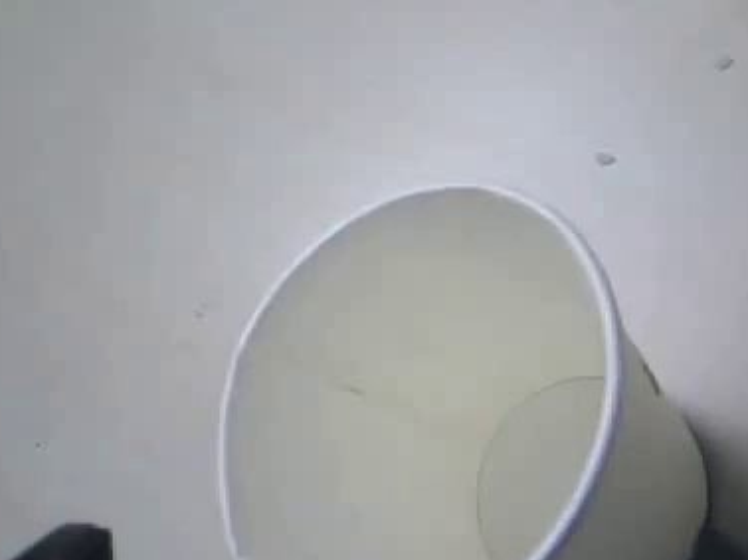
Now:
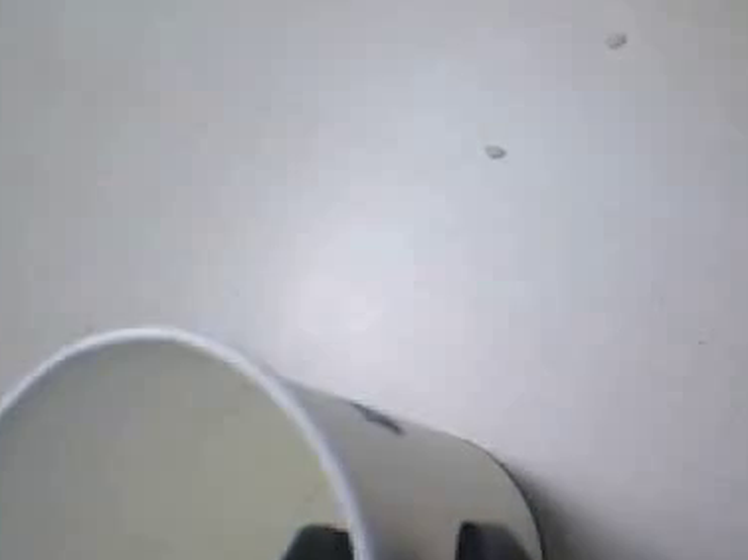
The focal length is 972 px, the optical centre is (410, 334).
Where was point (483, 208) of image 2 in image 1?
[593, 208]
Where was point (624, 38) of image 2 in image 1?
[725, 61]
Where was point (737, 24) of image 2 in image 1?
out of view
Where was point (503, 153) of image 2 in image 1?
[613, 160]
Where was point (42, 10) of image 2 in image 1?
[174, 19]
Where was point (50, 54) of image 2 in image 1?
[182, 59]
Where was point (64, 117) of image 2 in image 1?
[196, 117]
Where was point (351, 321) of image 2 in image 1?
hidden
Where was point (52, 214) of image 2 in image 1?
[186, 204]
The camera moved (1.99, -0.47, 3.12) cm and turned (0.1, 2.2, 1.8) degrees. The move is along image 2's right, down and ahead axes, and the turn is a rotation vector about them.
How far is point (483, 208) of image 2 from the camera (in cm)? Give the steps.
In image 1: (593, 208)
Lens distortion: small
Corrected for the turn = (593, 208) rotated by (-0.1, -2.2, -1.8) degrees = (551, 205)
Parallax in x = 551 − 483 = 68 px
Pixels from centre = 551 − 410 = 141 px
Depth = (focal length × move right − pixels from centre × move ahead) ÷ parallax = (972 × 1.99 − 141 × 3.12) ÷ 68 = (1934.28 − 439.92) ÷ 68 = 1494.36 ÷ 68 = 22.0 cm
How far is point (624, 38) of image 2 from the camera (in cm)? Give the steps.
In image 1: (725, 61)
Lens distortion: small
Corrected for the turn = (725, 61) rotated by (-0.1, -2.2, -1.8) degrees = (676, 57)
Parallax in x = 676 − 624 = 52 px
Pixels from centre = 676 − 410 = 266 px
Depth = (focal length × move right − pixels from centre × move ahead) ÷ parallax = (972 × 1.99 − 266 × 3.12) ÷ 52 = (1934.28 − 829.92) ÷ 52 = 1104.36 ÷ 52 = 21.2 cm
